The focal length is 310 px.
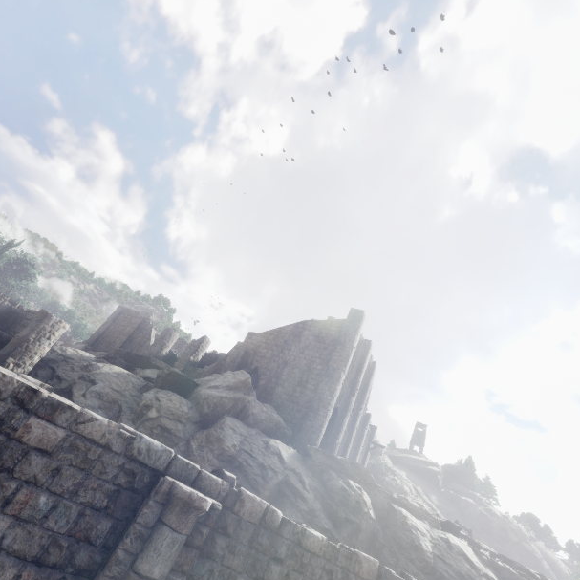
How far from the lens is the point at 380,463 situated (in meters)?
42.8

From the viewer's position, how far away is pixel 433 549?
15042 mm

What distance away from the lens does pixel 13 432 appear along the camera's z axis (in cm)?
488

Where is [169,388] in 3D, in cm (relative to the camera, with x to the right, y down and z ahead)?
(-812, 680, 2067)

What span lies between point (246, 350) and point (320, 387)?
8.33 m

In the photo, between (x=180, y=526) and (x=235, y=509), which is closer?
(x=180, y=526)

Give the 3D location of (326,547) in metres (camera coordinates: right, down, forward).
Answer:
(0.83, 5.95, 6.87)

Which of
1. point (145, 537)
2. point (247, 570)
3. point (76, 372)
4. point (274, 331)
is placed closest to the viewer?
point (145, 537)

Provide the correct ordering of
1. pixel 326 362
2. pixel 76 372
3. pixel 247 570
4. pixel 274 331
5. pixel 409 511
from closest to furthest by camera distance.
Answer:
pixel 247 570 < pixel 409 511 < pixel 76 372 < pixel 326 362 < pixel 274 331

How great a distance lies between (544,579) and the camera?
17.7 meters

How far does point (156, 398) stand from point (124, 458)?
12869 millimetres

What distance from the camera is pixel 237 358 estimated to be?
1116 inches

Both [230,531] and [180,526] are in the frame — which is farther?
[230,531]

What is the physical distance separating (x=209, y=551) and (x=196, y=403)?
45.7ft

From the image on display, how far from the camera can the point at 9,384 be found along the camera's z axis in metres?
5.00

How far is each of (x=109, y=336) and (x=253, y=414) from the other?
26322mm

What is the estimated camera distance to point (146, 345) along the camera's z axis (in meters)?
33.7

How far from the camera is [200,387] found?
21.5 meters

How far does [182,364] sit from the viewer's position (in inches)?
1177

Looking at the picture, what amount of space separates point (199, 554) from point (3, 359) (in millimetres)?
18564

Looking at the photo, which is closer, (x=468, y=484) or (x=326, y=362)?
(x=326, y=362)

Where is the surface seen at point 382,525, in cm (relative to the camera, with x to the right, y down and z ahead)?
(499, 1277, 1614)

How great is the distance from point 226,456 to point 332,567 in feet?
30.2
